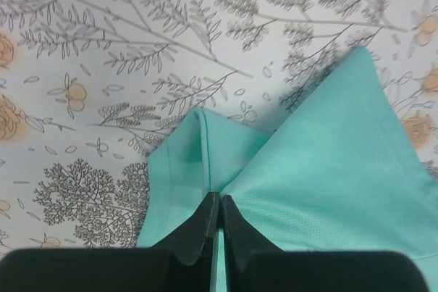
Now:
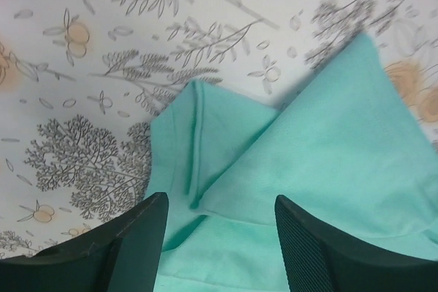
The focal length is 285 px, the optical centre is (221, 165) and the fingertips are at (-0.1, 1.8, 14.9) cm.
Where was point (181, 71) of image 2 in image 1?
[167, 118]
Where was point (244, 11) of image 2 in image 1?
[220, 65]
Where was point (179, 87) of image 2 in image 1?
[166, 131]
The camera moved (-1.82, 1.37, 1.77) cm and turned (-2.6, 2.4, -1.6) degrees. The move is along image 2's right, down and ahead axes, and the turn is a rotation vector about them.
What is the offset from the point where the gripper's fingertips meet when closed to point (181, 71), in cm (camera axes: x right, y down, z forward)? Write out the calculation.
Same point in image 1: (167, 118)
Lens distortion: small
Corrected for the turn = (167, 118) rotated by (2.6, -2.4, 1.6) degrees = (156, 102)
Parallax in y = 102 - 71 = 31 px
Pixels from centre = 102 - 165 = -63 px
Depth = (focal length * move down - pixels from centre * move ahead) / parallax = (285 * 1.37 - (-63) * 1.77) / 31 = (390.45 - (-111.51)) / 31 = 501.96 / 31 = 16.2 cm
Right of the camera = (x - centre x) * depth / focal length = (181 - 221) * 16.2 / 285 = -2.3 cm
Down from the camera = (y - centre y) * depth / focal length = (71 - 165) * 16.2 / 285 = -5.3 cm
From the fingertips = (right, down, depth) - fingertips = (-2.3, -5.3, 16.2) - (-0.1, 1.8, 14.9) = (-2.2, -7.1, 1.3) cm
Would closing now pinch that exact spot? no
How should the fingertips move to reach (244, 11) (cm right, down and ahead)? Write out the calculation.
Same point in image 1: (220, 65)
Lens distortion: small
Corrected for the turn = (220, 65) rotated by (2.6, -2.4, 1.6) degrees = (211, 50)
Parallax in y = 50 - 11 = 39 px
Pixels from centre = 50 - 165 = -115 px
Depth = (focal length * move down - pixels from centre * move ahead) / parallax = (285 * 1.37 - (-115) * 1.77) / 39 = (390.45 - (-203.55)) / 39 = 594 / 39 = 15.2 cm
Right of the camera = (x - centre x) * depth / focal length = (244 - 221) * 15.2 / 285 = 1.2 cm
Down from the camera = (y - centre y) * depth / focal length = (11 - 165) * 15.2 / 285 = -8.2 cm
From the fingertips = (right, down, depth) - fingertips = (1.2, -8.2, 15.2) - (-0.1, 1.8, 14.9) = (1.3, -10.0, 0.3) cm
Would closing now pinch that exact spot? no
